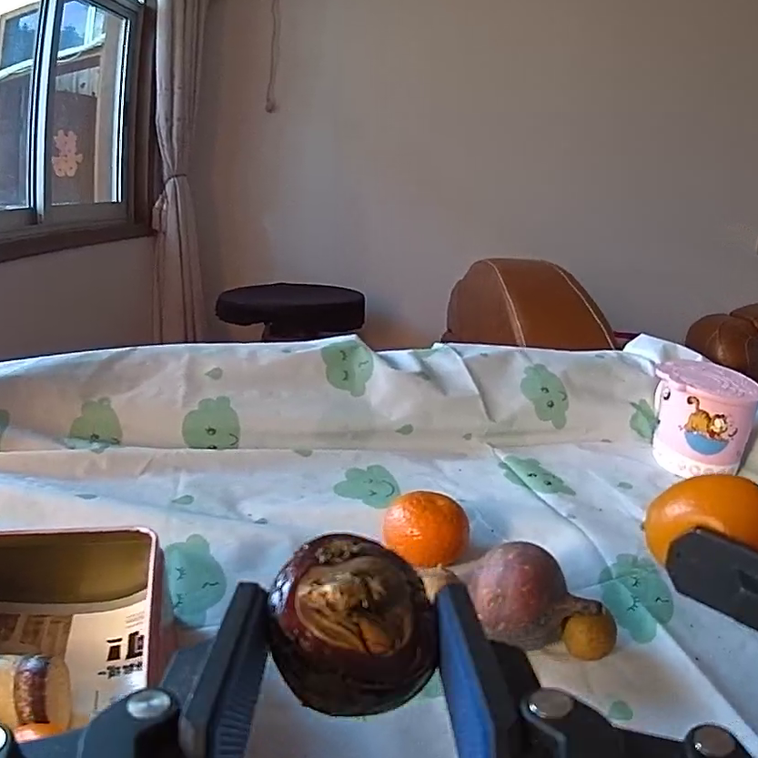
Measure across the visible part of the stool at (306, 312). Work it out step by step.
Real span ≈ 58.1 cm
Edge pixels: (215, 312), (365, 312)
Span in pixels = 365 - 215 = 150 px
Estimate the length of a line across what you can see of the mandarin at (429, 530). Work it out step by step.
Real span ≈ 4.6 cm
Edge pixels: (381, 530), (469, 530)
Span in pixels = 469 - 381 = 88 px
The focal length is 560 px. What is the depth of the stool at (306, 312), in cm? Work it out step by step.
Distance from the camera = focal length × real span / span in pixels = 560 × 58.1 / 150 = 216.9 cm
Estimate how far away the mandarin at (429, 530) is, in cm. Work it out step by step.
Distance from the camera = focal length × real span / span in pixels = 560 × 4.6 / 88 = 29.3 cm
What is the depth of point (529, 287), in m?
1.395
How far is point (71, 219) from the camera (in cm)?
167.3
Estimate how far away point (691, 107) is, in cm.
186.9
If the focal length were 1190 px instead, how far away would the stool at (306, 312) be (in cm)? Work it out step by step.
Distance from the camera = focal length × real span / span in pixels = 1190 × 58.1 / 150 = 460.9 cm
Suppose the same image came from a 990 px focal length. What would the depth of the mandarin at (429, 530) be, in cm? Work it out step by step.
Distance from the camera = focal length × real span / span in pixels = 990 × 4.6 / 88 = 51.8 cm
